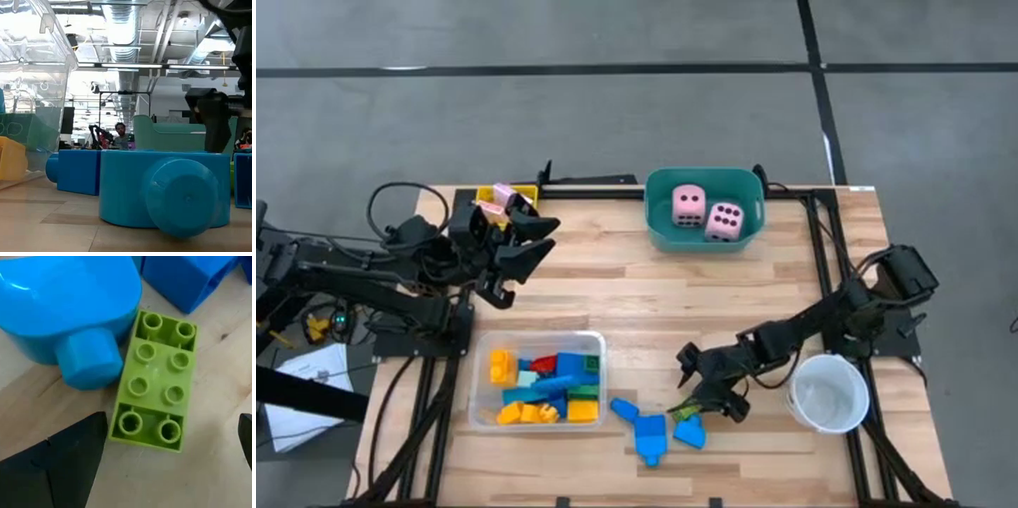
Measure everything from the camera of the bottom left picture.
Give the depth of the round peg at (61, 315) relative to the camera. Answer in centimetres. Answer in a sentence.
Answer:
The distance between the lens and the round peg at (61, 315) is 9.0 cm.
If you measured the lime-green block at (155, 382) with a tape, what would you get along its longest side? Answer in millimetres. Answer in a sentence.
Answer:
The object referred to as the lime-green block at (155, 382) is roughly 61 mm long.
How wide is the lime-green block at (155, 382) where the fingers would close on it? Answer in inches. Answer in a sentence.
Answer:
To grasp the lime-green block at (155, 382), the gripper must open about 1.2 in.
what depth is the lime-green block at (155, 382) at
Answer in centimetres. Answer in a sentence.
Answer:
The lime-green block at (155, 382) appears at a camera distance of 10.1 cm.
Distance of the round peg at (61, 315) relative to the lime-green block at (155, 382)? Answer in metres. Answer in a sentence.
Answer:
The distance of the lime-green block at (155, 382) from the round peg at (61, 315) is about 0.047 m.
